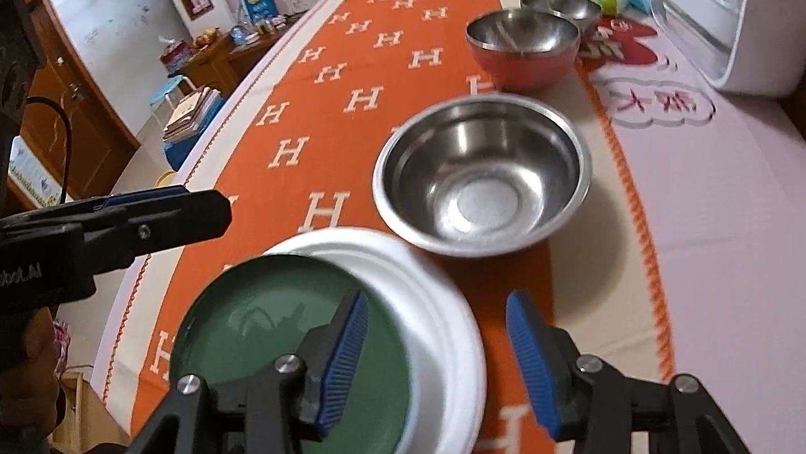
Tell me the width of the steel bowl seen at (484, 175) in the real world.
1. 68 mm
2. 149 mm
2.
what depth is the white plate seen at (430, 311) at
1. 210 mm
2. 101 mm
1.
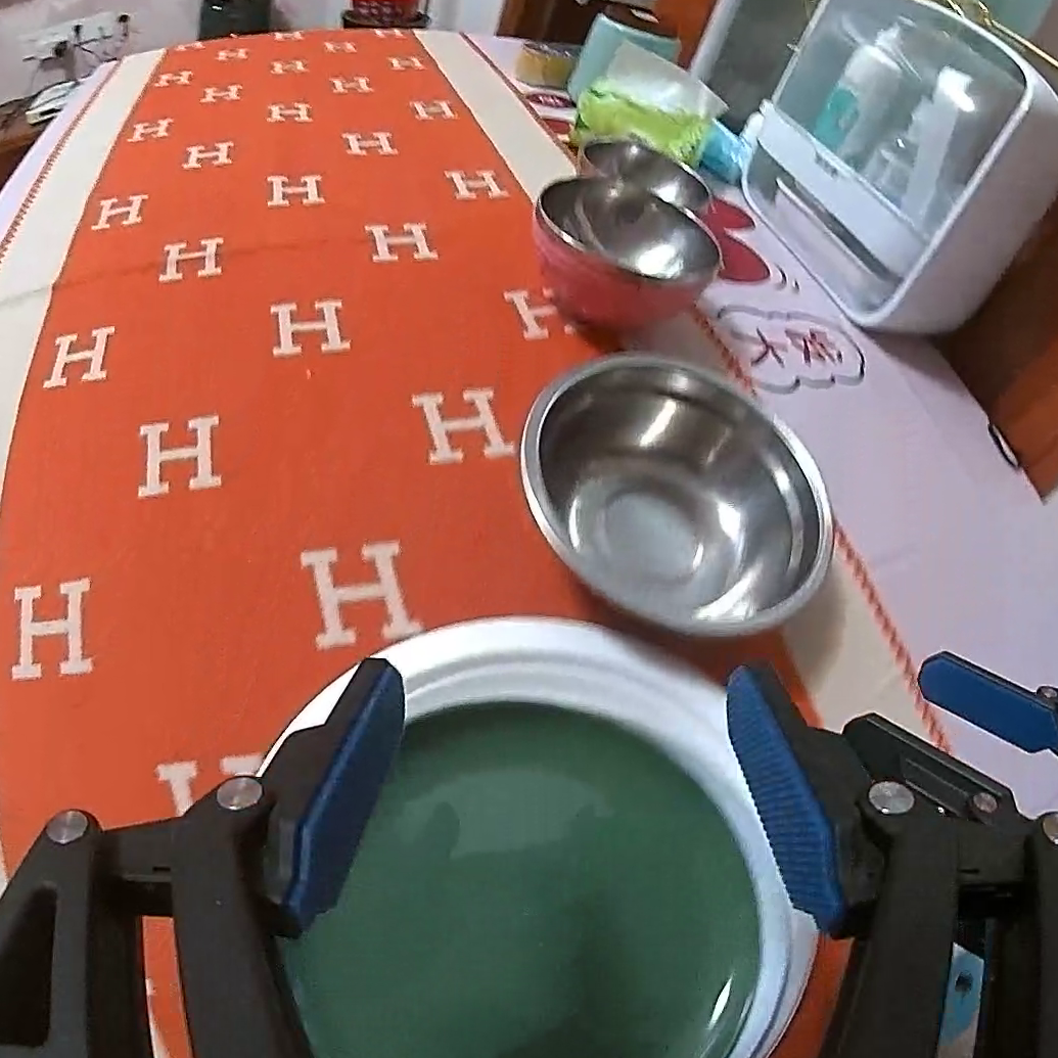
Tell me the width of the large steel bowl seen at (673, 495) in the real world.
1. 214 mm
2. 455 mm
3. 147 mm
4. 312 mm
3.
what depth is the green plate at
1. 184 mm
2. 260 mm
1.
